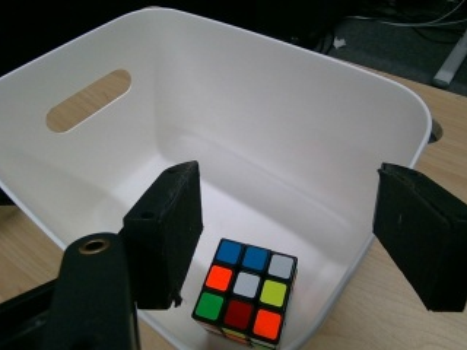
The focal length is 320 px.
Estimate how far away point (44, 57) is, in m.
0.23
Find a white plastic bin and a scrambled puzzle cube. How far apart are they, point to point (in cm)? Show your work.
White plastic bin: at (289, 121), depth: about 27.3 cm
Scrambled puzzle cube: at (242, 304), depth: about 20.0 cm
Gap across the image: about 13.2 cm
Depth gap = 27.3 - 20.0 = 7.3 cm
Total distance = sqrt(gap across the image^2 + depth gap^2) = sqrt(13.2^2 + 7.3^2) = 15.1 cm
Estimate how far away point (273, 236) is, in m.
0.29
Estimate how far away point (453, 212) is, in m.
0.07
